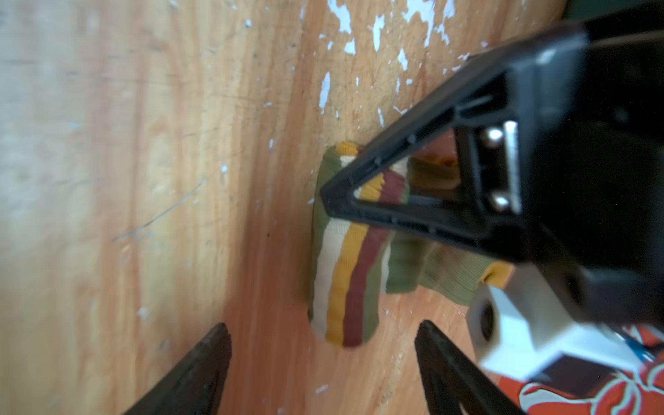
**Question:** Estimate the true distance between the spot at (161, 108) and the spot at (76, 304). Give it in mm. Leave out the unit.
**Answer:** 73

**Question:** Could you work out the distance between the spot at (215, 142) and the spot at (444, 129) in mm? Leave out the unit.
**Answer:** 83

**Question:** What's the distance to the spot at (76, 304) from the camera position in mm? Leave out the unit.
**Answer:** 83

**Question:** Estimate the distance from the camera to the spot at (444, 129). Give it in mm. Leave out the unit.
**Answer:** 72

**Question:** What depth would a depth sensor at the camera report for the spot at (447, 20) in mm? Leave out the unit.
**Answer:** 136

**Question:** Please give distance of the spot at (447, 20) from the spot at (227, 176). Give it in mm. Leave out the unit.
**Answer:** 149

